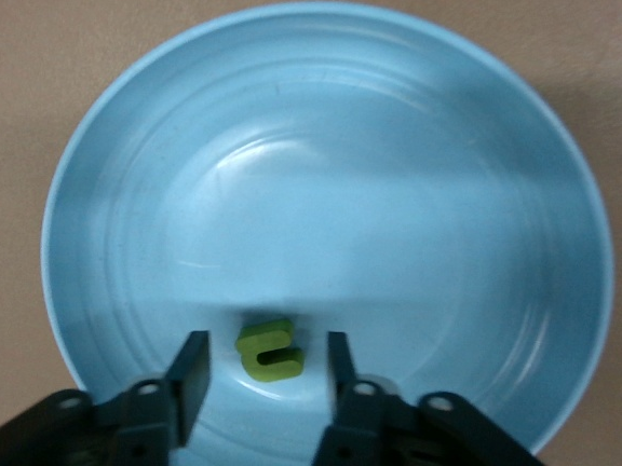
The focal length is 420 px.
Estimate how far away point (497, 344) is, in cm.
16.0
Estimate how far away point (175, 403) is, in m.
0.118
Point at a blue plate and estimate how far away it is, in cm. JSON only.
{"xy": [160, 218], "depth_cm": 16.8}
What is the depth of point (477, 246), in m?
0.156
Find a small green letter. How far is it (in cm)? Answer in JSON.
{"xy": [269, 350], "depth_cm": 16.9}
